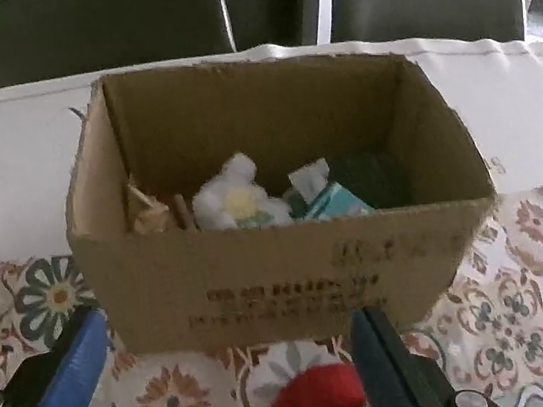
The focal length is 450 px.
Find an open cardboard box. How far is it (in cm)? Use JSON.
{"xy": [286, 280], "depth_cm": 25.1}
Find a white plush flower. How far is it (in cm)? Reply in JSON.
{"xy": [238, 199], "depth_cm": 33.4}
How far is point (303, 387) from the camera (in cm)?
25.5
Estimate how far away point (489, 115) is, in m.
0.489
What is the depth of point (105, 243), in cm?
21.6
